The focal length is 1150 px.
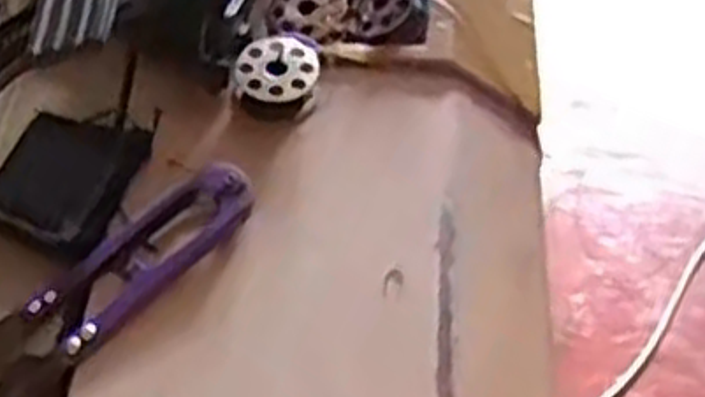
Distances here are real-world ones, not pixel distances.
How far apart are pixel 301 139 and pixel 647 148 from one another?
3.586ft

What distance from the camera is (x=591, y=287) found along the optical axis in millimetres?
1239

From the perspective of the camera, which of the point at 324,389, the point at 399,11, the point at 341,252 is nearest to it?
the point at 324,389

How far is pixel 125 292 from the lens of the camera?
0.981 ft

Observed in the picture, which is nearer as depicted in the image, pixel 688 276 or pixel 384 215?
pixel 384 215

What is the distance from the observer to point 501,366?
30.4 cm

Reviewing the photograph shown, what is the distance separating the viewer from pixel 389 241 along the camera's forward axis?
317mm

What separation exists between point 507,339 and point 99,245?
0.371 ft

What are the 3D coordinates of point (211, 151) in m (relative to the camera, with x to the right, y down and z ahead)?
(-0.041, -0.013, 0.330)

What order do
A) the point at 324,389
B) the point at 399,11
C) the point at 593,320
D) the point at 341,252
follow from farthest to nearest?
1. the point at 593,320
2. the point at 399,11
3. the point at 341,252
4. the point at 324,389

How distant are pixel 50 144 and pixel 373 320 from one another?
110 millimetres

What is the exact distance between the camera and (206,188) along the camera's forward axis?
31.5cm

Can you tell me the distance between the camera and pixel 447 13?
14.39 inches

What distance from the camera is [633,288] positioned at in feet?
4.08

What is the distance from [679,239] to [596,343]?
0.18 meters

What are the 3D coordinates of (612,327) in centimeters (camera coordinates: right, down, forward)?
(27.0, 13.5, 121.6)

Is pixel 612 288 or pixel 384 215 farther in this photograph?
pixel 612 288

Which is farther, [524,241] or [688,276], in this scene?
[688,276]

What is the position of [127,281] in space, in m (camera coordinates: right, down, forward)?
(-0.060, 0.022, 0.302)

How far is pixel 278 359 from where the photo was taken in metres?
0.29

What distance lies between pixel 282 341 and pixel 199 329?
2.2 cm

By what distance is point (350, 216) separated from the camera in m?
0.32

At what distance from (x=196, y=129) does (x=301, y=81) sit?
0.03 metres
